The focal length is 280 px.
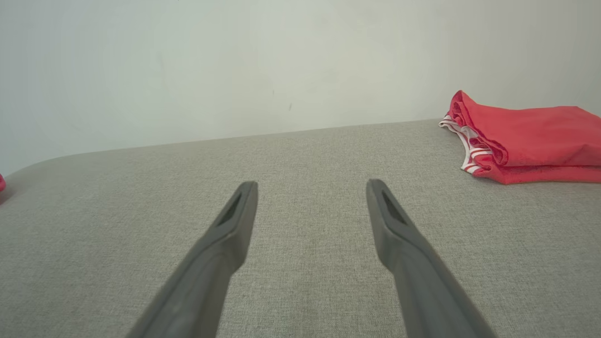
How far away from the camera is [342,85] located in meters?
0.59

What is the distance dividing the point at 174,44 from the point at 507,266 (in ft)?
2.24

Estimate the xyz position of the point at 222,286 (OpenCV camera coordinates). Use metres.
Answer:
(-0.021, 0.032, 0.074)

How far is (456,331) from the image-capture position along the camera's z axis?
0.05m

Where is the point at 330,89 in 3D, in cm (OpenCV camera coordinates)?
(6.5, -17.4, 59.5)

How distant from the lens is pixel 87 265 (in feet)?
0.86

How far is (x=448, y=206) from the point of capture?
0.800 feet

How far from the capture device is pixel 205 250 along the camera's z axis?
0.251 feet

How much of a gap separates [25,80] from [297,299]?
901 millimetres

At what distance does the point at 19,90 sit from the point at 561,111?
1131 millimetres

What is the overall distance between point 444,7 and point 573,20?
0.25 metres

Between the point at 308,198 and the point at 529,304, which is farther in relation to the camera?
the point at 308,198

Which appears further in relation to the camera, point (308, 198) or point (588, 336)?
point (308, 198)

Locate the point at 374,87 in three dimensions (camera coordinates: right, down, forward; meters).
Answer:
(0.159, -0.175, 0.578)

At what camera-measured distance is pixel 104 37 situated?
61.8 cm

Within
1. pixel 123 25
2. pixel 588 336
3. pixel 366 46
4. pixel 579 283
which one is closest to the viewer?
pixel 588 336

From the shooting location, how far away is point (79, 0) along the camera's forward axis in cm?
58.9

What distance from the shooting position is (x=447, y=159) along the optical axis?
31.2 centimetres

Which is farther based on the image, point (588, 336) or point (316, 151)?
point (316, 151)

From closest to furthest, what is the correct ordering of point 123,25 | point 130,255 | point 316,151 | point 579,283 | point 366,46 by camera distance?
point 579,283 < point 130,255 < point 316,151 < point 366,46 < point 123,25

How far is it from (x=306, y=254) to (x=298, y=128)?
0.46 m

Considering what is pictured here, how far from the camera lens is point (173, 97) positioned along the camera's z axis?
0.66 metres

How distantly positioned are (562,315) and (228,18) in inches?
25.60
